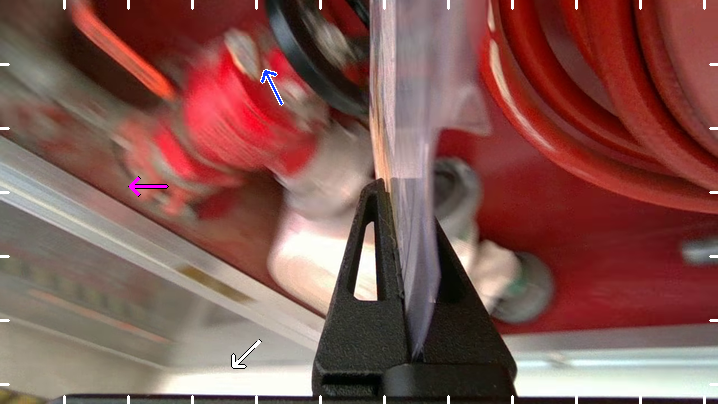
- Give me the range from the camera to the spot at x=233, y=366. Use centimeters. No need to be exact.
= 81
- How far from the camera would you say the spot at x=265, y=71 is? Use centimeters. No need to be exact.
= 26
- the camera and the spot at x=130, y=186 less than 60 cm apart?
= Yes.
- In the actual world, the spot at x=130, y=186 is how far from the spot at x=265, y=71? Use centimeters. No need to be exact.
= 20
